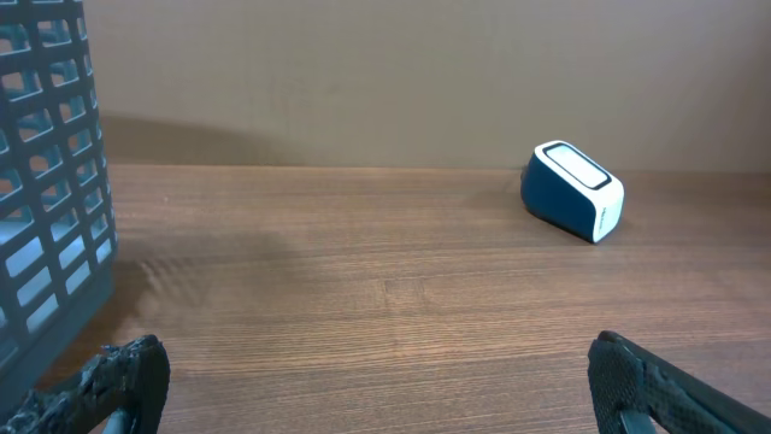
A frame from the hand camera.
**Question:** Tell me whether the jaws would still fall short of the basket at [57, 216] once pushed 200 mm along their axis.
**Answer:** no

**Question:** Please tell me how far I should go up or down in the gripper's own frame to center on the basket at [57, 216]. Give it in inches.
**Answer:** 1.5 in down

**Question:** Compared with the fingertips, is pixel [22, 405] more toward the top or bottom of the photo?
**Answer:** bottom

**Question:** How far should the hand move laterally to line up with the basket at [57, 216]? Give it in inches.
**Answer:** 8.4 in left

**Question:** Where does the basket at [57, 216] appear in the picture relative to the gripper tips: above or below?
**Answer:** above

